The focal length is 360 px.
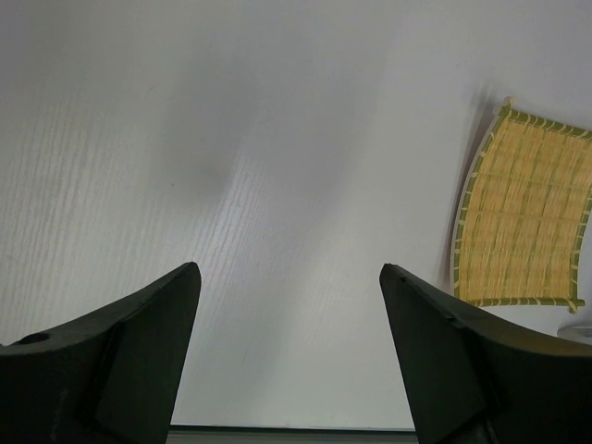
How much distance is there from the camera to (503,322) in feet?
0.280

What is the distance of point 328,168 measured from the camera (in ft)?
1.006

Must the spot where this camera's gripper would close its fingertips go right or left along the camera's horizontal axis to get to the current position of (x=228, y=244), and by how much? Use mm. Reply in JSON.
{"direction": "left", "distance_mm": 54}

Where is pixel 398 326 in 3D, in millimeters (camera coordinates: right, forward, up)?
(36, 128, -36)

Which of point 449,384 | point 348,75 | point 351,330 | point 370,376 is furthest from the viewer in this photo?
point 370,376

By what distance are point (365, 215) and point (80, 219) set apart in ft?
0.750

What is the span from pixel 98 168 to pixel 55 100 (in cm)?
4.8

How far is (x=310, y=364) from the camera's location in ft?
1.138

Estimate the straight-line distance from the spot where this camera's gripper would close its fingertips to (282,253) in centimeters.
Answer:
16.0

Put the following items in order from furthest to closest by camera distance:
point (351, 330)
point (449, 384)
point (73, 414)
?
point (351, 330), point (449, 384), point (73, 414)

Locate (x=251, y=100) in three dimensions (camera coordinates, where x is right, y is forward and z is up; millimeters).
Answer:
(-35, 270, 94)

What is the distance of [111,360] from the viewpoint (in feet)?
0.252

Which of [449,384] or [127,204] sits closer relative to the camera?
[449,384]

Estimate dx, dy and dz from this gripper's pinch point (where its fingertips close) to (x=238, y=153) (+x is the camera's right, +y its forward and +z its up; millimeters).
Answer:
(-43, 126, 75)

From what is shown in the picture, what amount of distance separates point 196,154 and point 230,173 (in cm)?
2.9

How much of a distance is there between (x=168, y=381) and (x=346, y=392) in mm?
302

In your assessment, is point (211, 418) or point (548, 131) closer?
point (211, 418)

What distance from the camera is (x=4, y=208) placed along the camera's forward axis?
0.752ft

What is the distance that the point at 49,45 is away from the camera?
8.61 inches

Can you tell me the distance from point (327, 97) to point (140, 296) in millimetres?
236

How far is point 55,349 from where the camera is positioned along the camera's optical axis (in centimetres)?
6.2

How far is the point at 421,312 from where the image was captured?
0.105 meters

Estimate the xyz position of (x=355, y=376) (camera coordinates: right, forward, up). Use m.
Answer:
(0.060, 0.371, -0.156)

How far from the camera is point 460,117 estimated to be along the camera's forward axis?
0.345 meters

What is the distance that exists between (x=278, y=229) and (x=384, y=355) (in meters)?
0.188

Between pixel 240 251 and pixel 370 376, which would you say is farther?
pixel 370 376

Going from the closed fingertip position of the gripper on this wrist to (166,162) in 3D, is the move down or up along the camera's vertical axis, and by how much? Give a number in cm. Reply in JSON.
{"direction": "up", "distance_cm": 6.5}
